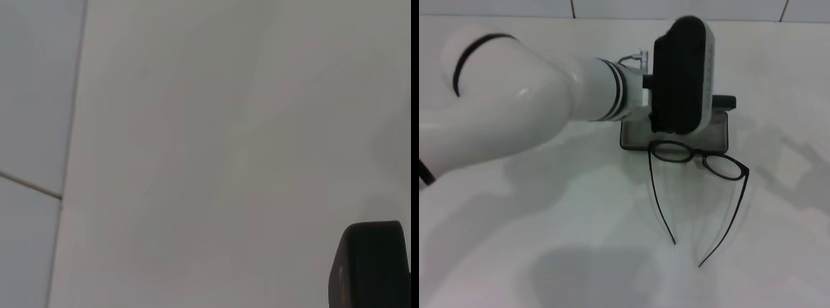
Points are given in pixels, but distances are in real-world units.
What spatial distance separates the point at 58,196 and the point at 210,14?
0.550 feet

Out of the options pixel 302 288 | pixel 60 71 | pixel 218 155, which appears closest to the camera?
pixel 302 288

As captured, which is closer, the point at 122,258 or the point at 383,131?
the point at 383,131

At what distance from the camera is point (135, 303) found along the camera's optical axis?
1.238 ft

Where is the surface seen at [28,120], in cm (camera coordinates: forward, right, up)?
(44.8, -12.4, 2.4)

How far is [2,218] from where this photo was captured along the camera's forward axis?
410 mm

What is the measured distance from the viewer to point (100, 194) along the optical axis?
0.438 m

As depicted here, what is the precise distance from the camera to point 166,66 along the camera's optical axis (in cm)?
44.6

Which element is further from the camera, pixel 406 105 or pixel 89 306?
pixel 89 306

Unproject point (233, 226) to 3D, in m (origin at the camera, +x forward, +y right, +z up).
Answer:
(0.351, 0.016, -0.040)

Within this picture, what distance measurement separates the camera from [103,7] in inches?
20.82

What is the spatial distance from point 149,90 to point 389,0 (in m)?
0.180

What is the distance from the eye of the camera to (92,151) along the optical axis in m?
0.463

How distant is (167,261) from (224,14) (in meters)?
0.171

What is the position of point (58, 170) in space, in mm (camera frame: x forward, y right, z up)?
(457, -105, -12)

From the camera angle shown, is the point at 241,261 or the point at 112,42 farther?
the point at 112,42

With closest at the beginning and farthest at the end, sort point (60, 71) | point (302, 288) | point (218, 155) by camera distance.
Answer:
point (302, 288)
point (218, 155)
point (60, 71)

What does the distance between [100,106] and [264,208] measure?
18.9cm

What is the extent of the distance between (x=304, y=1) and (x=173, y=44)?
0.109 metres

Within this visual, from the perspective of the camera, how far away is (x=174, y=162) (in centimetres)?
40.2

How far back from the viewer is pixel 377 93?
1.060 ft

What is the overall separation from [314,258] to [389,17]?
13.6 cm

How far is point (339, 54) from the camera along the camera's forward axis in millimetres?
349
